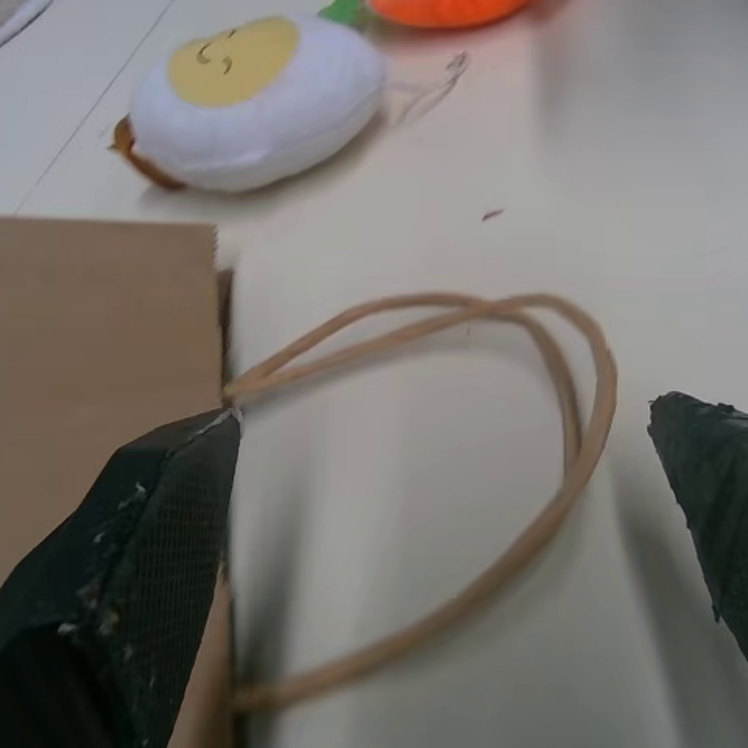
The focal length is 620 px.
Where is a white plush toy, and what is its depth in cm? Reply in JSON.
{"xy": [256, 102], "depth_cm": 19.4}
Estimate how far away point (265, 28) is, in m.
0.204
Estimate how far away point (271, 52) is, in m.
0.197
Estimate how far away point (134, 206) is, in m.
0.249
